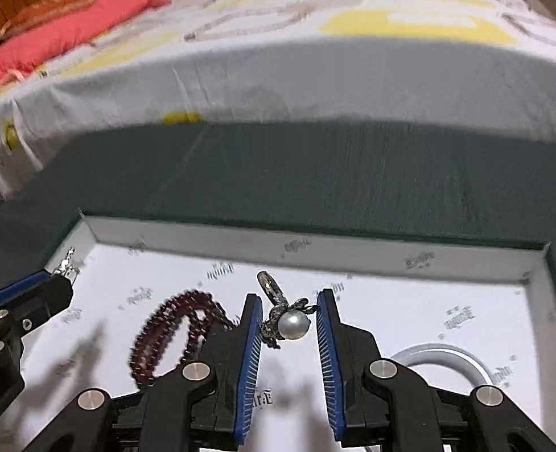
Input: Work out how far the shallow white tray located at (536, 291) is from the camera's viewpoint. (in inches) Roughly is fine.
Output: roughly 6in
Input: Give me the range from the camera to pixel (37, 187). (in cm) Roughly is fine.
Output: roughly 40cm
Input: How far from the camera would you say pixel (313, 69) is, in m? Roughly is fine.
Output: roughly 0.38m
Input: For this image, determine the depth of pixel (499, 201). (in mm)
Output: roughly 250mm
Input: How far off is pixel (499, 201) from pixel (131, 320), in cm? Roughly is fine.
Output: roughly 29cm
